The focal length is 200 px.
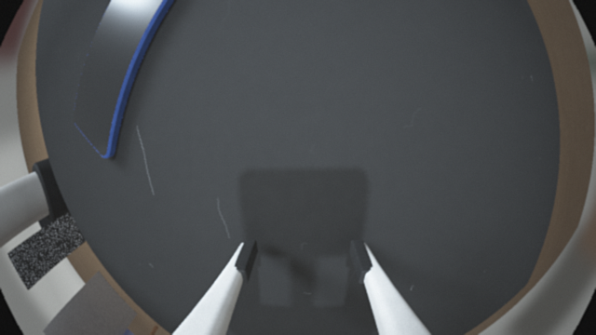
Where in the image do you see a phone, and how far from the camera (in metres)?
(115, 68), 0.075 metres

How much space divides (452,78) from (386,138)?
54 mm

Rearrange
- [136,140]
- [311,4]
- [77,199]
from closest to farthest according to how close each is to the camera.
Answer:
[311,4], [136,140], [77,199]

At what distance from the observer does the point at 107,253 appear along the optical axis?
0.134 metres

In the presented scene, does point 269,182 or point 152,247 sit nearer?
point 269,182

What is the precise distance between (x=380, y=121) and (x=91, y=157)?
8.28 inches

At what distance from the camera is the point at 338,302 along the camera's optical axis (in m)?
0.123

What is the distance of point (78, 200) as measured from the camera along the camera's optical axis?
4.63 inches

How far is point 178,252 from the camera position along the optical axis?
0.385 feet

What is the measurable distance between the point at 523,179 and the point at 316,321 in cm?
21.4

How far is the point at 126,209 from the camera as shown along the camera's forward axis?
0.112 meters

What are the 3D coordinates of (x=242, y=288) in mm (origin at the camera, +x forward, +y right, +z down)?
(122, -40, 87)

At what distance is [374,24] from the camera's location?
0.242ft

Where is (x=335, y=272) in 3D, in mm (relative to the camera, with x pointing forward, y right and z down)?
(113, 24, 66)

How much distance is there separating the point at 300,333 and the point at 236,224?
5.13 inches

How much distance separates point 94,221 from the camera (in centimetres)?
12.2

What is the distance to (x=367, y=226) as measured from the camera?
4.04 inches

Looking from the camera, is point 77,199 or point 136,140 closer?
point 136,140
